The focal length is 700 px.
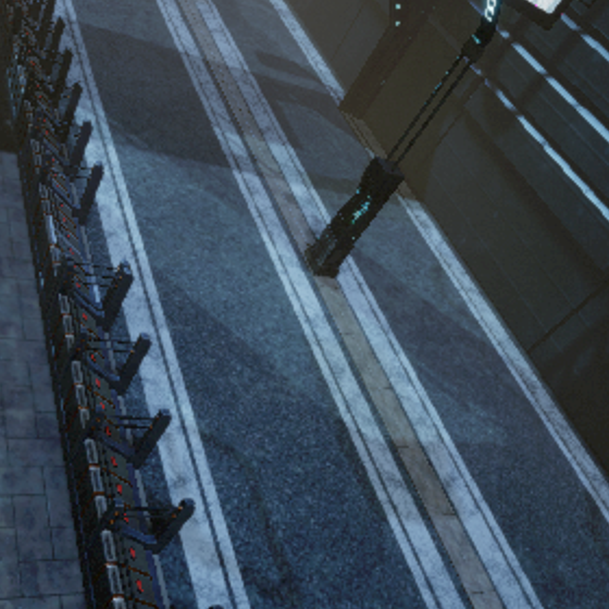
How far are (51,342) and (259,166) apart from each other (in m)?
8.38

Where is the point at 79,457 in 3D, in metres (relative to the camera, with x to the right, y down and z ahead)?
(-2.72, 1.85, 7.92)

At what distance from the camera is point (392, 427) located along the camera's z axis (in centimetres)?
1219

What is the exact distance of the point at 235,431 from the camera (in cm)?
1024

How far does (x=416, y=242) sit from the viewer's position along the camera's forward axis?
17.6 meters

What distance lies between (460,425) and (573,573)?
2933 millimetres

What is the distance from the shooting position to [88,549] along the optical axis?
24.1ft

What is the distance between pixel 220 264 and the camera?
13.0m

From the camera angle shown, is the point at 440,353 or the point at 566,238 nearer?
the point at 440,353

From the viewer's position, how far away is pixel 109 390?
9.09 meters

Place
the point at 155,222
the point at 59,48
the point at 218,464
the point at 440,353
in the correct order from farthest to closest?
1. the point at 59,48
2. the point at 440,353
3. the point at 155,222
4. the point at 218,464

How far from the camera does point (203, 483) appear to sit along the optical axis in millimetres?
9238

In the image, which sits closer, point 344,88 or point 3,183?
point 3,183

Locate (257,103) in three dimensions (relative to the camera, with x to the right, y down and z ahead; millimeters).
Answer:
(-1370, -5188, 18855)

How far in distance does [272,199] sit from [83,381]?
335 inches

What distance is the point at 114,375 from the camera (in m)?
9.23

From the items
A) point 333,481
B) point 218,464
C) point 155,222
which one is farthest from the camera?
point 155,222

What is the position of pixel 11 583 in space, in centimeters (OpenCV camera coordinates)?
(-316, 305, 688)

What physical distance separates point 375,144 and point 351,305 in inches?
308

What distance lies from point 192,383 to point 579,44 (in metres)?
11.2

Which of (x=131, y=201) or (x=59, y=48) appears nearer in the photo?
(x=131, y=201)

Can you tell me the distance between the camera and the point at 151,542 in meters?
7.74

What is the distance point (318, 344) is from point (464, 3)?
10.7 metres
